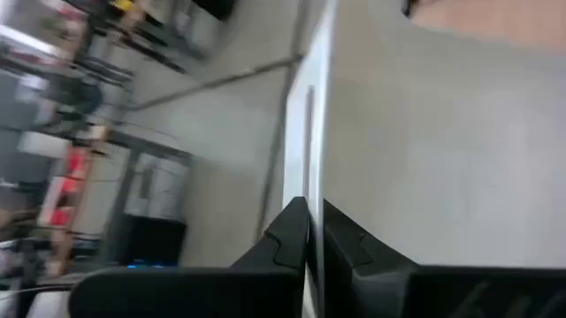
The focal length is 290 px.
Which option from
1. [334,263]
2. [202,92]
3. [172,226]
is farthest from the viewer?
[202,92]

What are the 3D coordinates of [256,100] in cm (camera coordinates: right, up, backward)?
(-24.3, 53.2, -249.7)

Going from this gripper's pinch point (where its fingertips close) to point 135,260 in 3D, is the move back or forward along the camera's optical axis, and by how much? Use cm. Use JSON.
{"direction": "forward", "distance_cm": 226.9}

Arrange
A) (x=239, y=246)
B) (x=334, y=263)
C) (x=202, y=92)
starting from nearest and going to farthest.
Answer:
(x=334, y=263), (x=239, y=246), (x=202, y=92)

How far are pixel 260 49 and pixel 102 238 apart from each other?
2212mm

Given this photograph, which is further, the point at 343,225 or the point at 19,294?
the point at 19,294

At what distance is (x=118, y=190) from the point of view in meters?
2.522

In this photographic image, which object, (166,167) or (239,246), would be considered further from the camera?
(166,167)

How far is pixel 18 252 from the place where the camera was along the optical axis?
222.2 centimetres

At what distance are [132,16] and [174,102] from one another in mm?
1119

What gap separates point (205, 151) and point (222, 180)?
48.3 centimetres

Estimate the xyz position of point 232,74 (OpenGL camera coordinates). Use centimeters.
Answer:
(-53.3, 87.9, -289.9)

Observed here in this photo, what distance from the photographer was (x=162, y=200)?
2.885 meters

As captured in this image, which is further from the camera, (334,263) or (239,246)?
(239,246)

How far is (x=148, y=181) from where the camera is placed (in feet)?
9.311

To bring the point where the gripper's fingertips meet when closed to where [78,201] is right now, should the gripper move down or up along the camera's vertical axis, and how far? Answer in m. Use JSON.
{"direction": "down", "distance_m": 0.322}

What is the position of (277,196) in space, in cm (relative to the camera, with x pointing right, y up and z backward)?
(-5.3, -24.7, -201.2)

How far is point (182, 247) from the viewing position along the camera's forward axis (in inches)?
104.17

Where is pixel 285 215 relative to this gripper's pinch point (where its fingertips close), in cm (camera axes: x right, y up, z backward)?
(-1.0, 0.3, 2.3)

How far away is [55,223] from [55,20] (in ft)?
8.760

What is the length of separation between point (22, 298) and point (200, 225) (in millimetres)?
1402

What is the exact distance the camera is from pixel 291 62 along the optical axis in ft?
7.540

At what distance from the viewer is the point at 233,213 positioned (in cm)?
229.4

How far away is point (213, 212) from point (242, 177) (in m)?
0.438

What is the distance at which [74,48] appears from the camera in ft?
11.637

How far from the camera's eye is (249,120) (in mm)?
2477

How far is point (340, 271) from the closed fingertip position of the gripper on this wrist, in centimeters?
4.5
